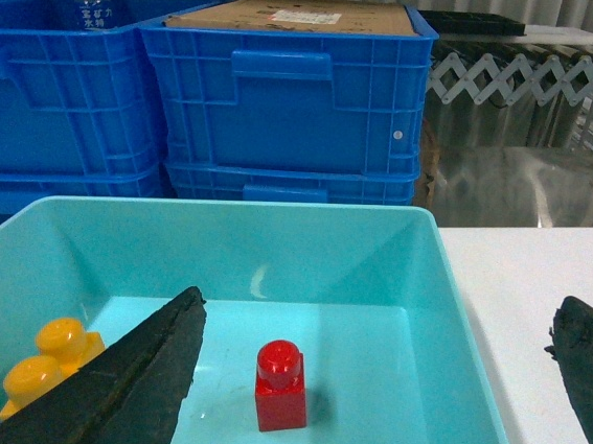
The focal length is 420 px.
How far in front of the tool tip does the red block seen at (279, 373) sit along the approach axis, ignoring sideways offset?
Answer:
3.6in
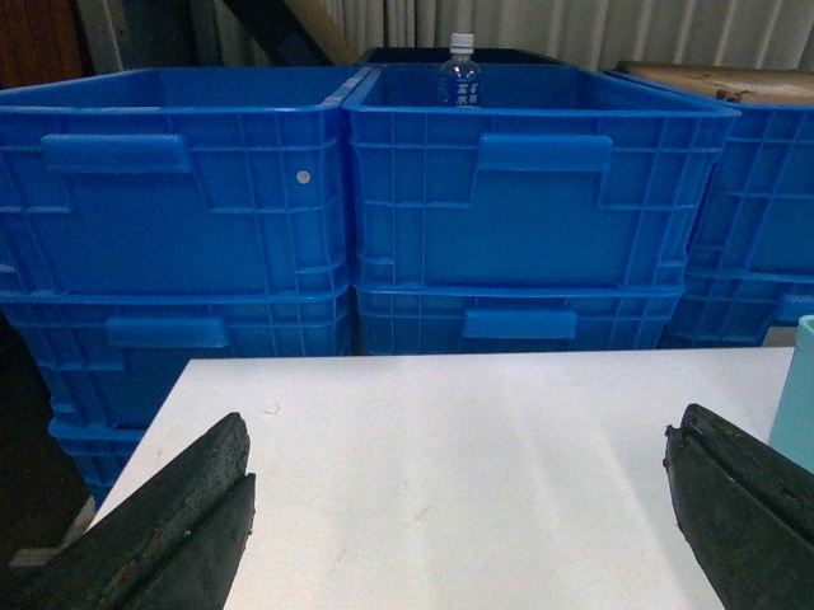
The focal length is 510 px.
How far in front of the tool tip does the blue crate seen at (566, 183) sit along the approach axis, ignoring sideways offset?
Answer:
13.8in
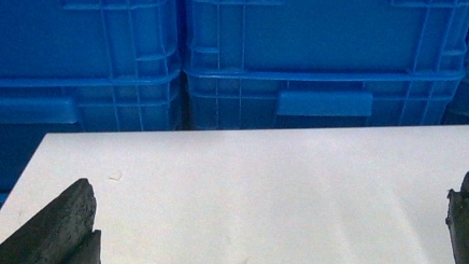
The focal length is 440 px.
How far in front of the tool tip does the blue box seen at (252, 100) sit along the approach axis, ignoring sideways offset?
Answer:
13.7in
